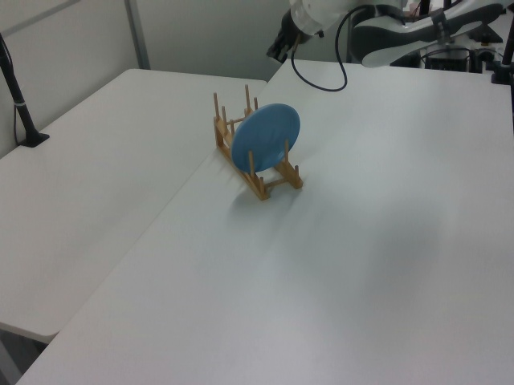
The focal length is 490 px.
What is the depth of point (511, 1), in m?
0.827
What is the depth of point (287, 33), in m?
1.014
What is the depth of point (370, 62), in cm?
91.0
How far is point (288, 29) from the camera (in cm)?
100.4
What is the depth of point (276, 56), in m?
1.052
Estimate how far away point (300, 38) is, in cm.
100.8
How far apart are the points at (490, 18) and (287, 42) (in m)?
0.389
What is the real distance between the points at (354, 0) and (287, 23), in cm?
17.5
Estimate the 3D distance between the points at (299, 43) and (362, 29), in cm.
17.7
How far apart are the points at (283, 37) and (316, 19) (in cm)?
13.7
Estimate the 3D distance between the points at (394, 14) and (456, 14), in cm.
10.6
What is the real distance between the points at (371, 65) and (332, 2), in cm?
13.7
